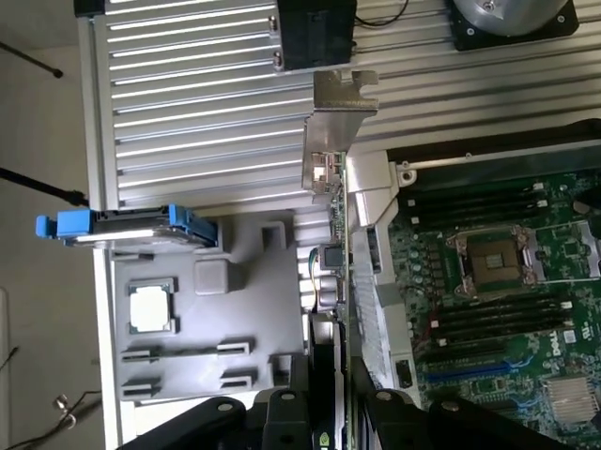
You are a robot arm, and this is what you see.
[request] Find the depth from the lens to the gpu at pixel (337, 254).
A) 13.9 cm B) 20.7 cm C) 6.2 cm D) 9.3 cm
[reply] A
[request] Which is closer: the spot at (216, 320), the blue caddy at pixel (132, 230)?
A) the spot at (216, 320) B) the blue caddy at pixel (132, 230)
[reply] B
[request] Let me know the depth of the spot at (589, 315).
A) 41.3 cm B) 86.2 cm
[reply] A
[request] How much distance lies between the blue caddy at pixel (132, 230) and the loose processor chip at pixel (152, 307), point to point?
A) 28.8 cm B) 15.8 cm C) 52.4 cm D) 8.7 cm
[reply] B
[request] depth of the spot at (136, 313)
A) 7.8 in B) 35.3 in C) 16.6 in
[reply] C
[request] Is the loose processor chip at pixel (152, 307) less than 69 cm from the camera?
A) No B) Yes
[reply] B
